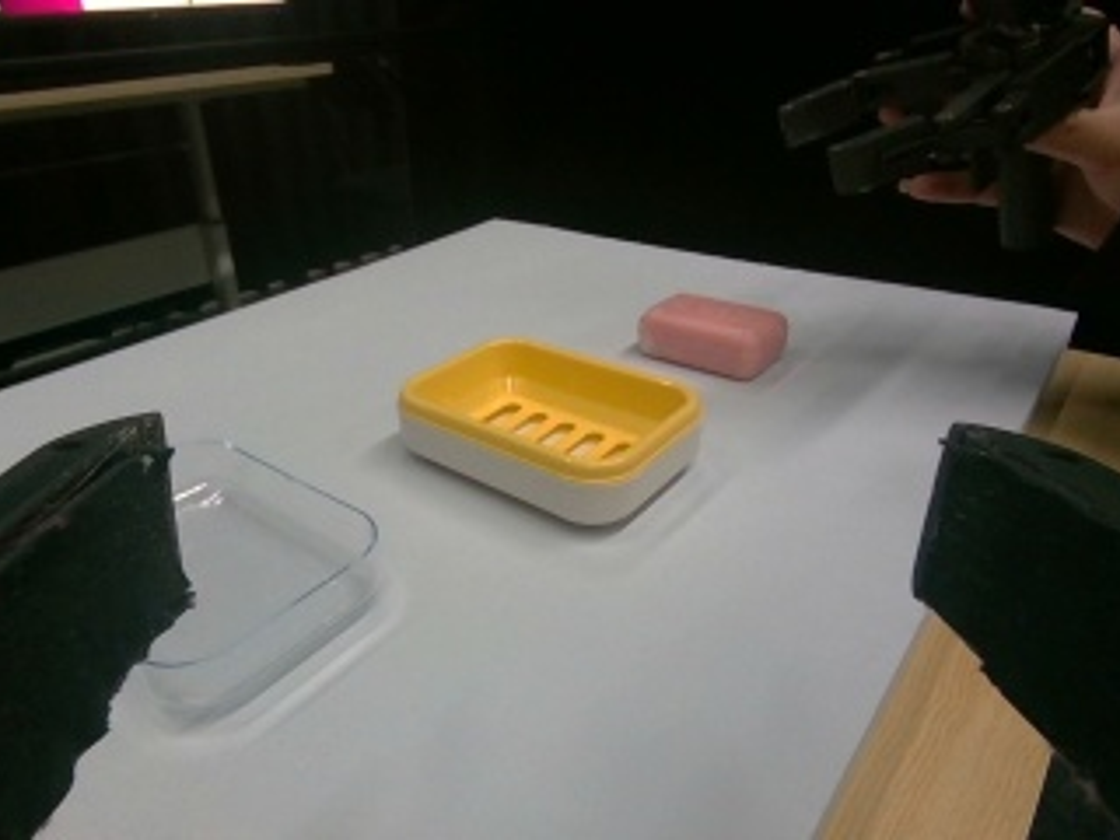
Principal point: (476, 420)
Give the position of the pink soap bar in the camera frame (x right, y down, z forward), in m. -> 0.140, -0.048, 0.438
